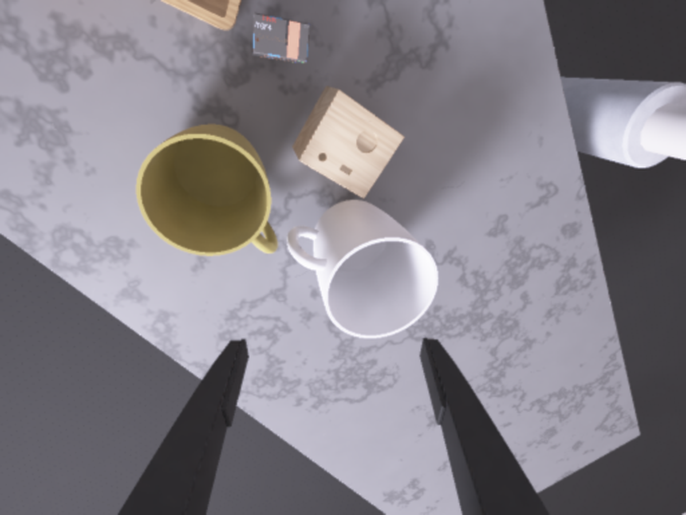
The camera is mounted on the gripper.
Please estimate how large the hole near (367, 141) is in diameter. around 2 cm
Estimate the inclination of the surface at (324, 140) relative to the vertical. around 90 deg
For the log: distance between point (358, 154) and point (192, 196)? around 16 cm
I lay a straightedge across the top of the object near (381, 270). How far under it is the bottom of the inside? around 11 cm
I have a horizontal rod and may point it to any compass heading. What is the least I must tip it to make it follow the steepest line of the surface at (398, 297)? around 88 deg
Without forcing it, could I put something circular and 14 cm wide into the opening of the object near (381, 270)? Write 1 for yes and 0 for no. 0
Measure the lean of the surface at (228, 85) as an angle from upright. around 90 deg
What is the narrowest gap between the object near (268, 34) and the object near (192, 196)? around 6 cm
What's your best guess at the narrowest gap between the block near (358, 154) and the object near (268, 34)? around 3 cm
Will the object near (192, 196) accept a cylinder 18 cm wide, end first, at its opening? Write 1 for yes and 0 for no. 0
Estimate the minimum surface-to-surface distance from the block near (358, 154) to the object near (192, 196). around 3 cm
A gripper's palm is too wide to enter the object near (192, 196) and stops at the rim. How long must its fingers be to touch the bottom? around 9 cm
